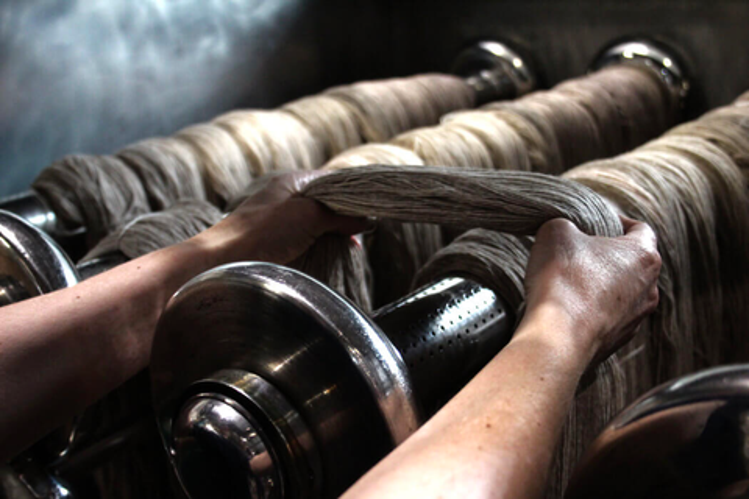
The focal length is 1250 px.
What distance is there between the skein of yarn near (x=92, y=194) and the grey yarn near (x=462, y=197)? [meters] 0.55 m
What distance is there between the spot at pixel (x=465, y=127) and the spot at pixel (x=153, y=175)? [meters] 0.40 m
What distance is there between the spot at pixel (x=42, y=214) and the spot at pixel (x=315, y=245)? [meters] 0.40 m
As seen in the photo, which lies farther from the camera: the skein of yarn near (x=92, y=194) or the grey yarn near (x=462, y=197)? The skein of yarn
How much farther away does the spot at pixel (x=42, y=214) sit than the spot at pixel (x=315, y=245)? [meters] 0.23 m
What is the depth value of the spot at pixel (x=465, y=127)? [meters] 1.60 m
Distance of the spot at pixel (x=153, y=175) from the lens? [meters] 1.53 m
